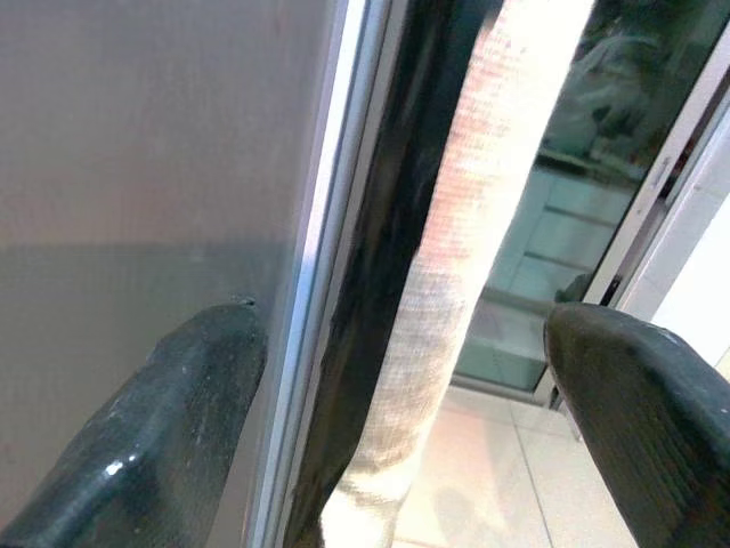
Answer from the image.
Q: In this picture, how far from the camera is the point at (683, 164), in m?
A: Estimated at 1.121 m.
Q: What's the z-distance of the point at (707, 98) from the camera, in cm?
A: Depth: 105.4 cm.
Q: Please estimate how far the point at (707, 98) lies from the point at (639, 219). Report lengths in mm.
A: Around 304 mm, point to point.
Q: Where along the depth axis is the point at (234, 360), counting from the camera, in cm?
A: Maybe 8.1 cm.
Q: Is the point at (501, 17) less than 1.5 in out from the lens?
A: no
